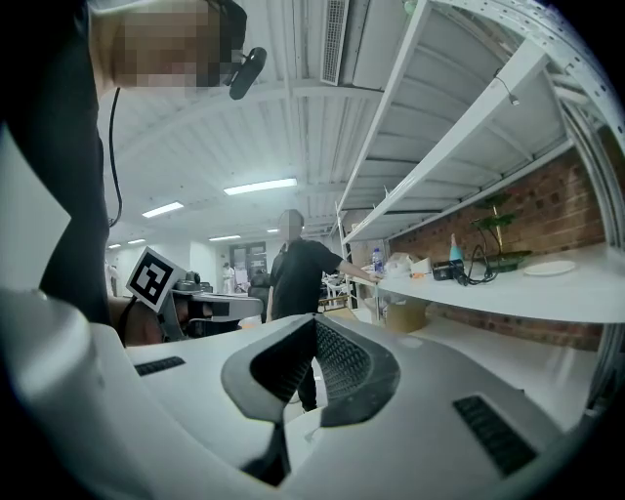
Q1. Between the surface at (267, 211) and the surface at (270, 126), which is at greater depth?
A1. That's the surface at (267, 211).

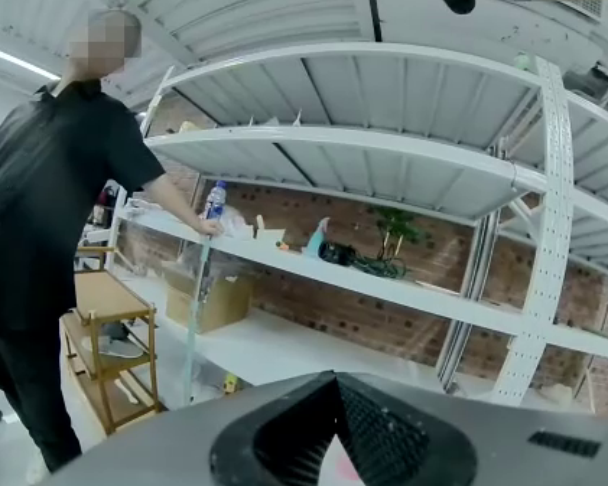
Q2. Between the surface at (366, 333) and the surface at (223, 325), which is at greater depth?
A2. That's the surface at (366, 333).

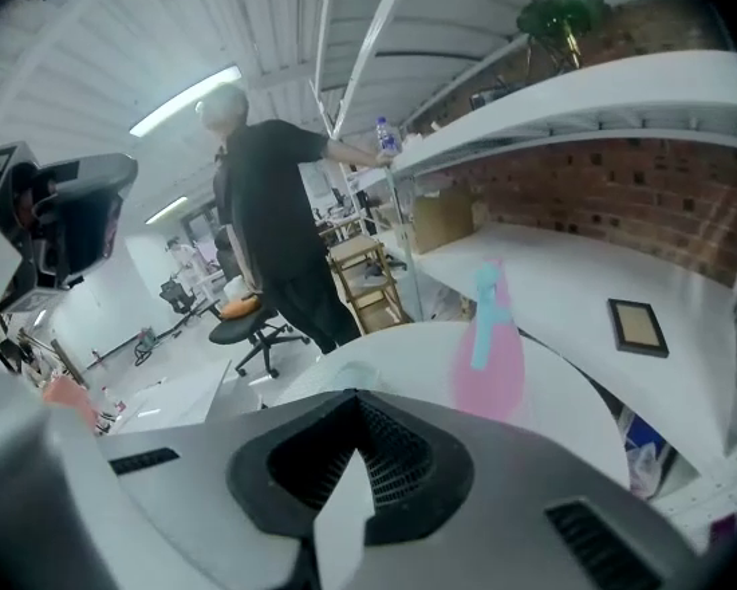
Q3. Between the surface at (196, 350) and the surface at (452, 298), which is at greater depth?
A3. That's the surface at (196, 350).

